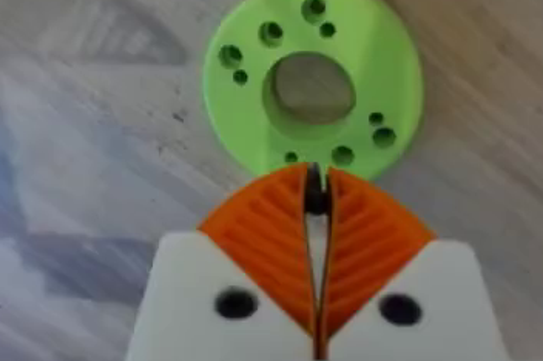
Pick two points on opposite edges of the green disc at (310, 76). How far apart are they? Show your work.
Real size ≈ 8.8 cm
Edges: (204, 72), (421, 81)
Size in pixels = sqrt((421 - 204)^2 + (81 - 72)^2) = 217 px
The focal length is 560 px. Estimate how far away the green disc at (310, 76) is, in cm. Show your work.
Distance = focal length * real size / size in pixels = 560 * 8.8 / 217 = 22.7 cm
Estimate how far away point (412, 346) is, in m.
0.12
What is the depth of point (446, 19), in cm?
22.4
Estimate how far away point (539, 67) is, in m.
0.23
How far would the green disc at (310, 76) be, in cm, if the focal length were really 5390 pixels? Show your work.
Distance = focal length * real size / size in pixels = 5390 * 8.8 / 217 = 218.6 cm
